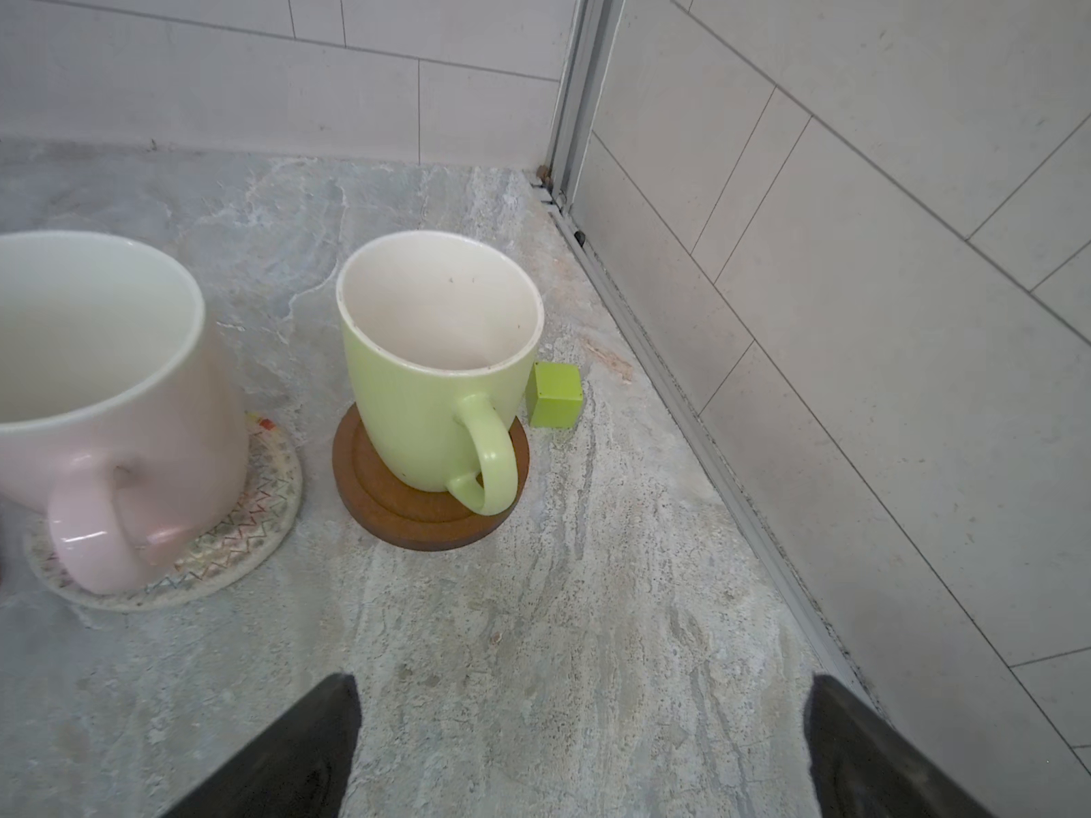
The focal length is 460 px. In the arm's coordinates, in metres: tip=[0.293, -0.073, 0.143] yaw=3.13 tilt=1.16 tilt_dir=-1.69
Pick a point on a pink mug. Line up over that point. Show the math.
Pink mug: pixel (104, 359)
Where the gripper would land: (496, 769)
Gap right in the image ≈ -0.178 m
Gap up in the image ≈ 0.113 m
Image right, in the arm's axes = (cos(yaw), sin(yaw)) = (cos(3.13), sin(3.13)) = (-1.000, 0.012)
Image up, in the arm's axes = (-sin(yaw), cos(yaw)) = (-0.012, -1.000)
Move = gap right * image right + gap up * image up = -0.178 * (-1.000, 0.012) + 0.113 * (-0.012, -1.000) = (0.177, -0.115) m
Goal = tip + move = (0.293, -0.073) + (0.177, -0.115) = (0.470, -0.188) m
Length of the move = sqrt(0.177^2 + (-0.115)^2) = 0.211 m
Lined up already (within 0.02 m)? 0.211 >= 0.02, so no
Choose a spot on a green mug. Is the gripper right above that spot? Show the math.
Green mug: pixel (440, 308)
Where the gripper would land: (496, 769)
Gap right in the image ≈ -0.059 m
Gap up in the image ≈ 0.168 m
Image right, in the arm's axes = (cos(yaw), sin(yaw)) = (cos(3.13), sin(3.13)) = (-1.000, 0.012)
Image up, in the arm's axes = (-sin(yaw), cos(yaw)) = (-0.012, -1.000)
Move = gap right * image right + gap up * image up = -0.059 * (-1.000, 0.012) + 0.168 * (-0.012, -1.000) = (0.057, -0.169) m
Goal = tip + move = (0.293, -0.073) + (0.057, -0.169) = (0.350, -0.242) m
Length of the move = sqrt(0.057^2 + (-0.169)^2) = 0.178 m
Lined up (within 0.02 m)? 0.178 >= 0.02, so no
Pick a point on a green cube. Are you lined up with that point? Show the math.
Green cube: pixel (554, 393)
Where the gripper would land: (496, 769)
Gap right in the image ≈ 0.010 m
Gap up in the image ≈ 0.181 m
Image right, in the arm's axes = (cos(yaw), sin(yaw)) = (cos(3.13), sin(3.13)) = (-1.000, 0.012)
Image up, in the arm's axes = (-sin(yaw), cos(yaw)) = (-0.012, -1.000)
Move = gap right * image right + gap up * image up = 0.010 * (-1.000, 0.012) + 0.181 * (-0.012, -1.000) = (-0.012, -0.181) m
Goal = tip + move = (0.293, -0.073) + (-0.012, -0.181) = (0.281, -0.254) m
Length of the move = sqrt((-0.012)^2 + (-0.181)^2) = 0.181 m
Lined up (within 0.02 m)? 0.181 >= 0.02, so no
